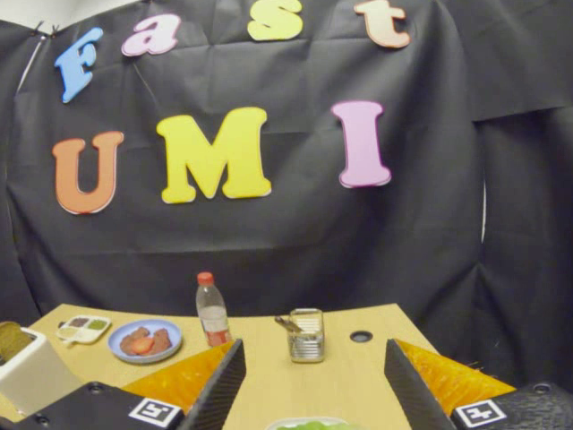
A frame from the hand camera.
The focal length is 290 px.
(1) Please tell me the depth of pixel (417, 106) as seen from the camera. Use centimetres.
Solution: 80.5 centimetres or so.
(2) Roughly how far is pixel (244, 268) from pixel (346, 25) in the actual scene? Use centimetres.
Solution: Around 100.7 centimetres.
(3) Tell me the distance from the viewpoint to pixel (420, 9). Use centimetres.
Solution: 71.3 centimetres, roughly.
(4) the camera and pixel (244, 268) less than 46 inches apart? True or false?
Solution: True
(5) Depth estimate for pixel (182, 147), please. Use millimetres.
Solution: I'd estimate 852 millimetres.
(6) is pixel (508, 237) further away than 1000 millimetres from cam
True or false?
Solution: False
